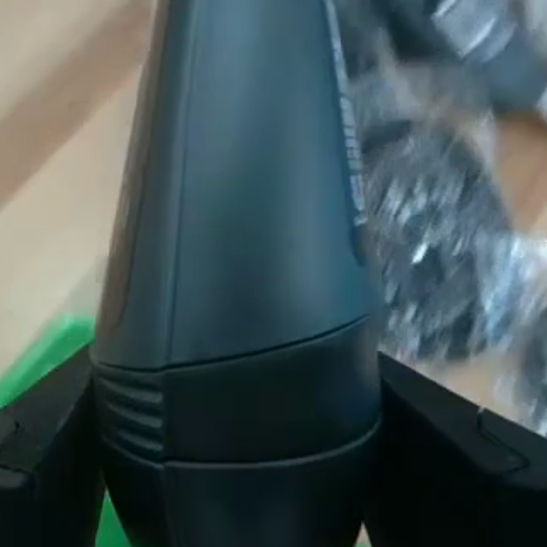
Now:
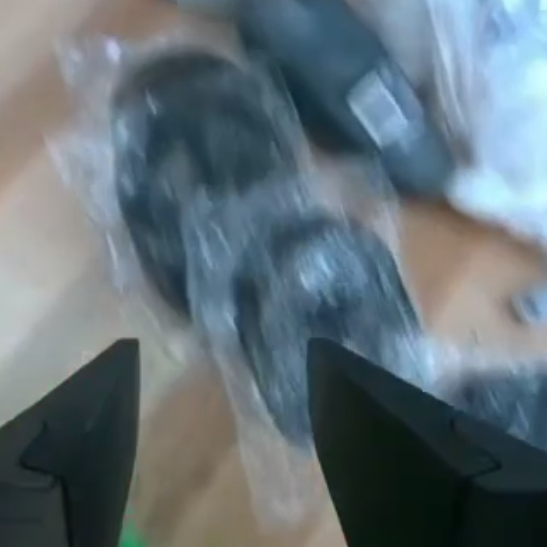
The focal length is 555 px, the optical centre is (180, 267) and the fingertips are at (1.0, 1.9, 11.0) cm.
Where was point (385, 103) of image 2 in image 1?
[469, 14]
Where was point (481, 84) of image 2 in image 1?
out of view
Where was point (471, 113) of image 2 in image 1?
out of view
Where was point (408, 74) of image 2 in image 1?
out of view
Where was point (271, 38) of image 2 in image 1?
out of view
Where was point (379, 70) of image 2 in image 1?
out of view
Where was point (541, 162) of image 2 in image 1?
out of view
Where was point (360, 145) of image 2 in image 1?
[443, 52]
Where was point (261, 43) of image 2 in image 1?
out of view
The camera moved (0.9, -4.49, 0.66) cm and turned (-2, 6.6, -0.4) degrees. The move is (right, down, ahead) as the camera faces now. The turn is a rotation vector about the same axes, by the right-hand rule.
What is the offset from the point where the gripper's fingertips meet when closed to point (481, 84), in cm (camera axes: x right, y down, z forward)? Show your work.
Same point in image 1: out of view, so can't triangulate
Estimated depth ≈ 23.9 cm
Right of the camera ≈ 13.1 cm
Down from the camera ≈ -8.0 cm
From the fingertips = (right, down, depth) − fingertips = (13.1, -8.0, 23.9) − (1.0, 1.9, 11.0) = (12.1, -9.9, 12.9) cm
Would the fingertips close on that exact spot? no
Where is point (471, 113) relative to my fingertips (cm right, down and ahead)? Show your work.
Same point in image 1: out of view, so can't triangulate
Estimated depth ≈ 24.3 cm
Right of the camera ≈ 12.9 cm
Down from the camera ≈ -6.9 cm
From the fingertips = (right, down, depth) − fingertips = (12.9, -6.9, 24.3) − (1.0, 1.9, 11.0) = (11.9, -8.8, 13.3) cm
Would the fingertips close on that exact spot? no
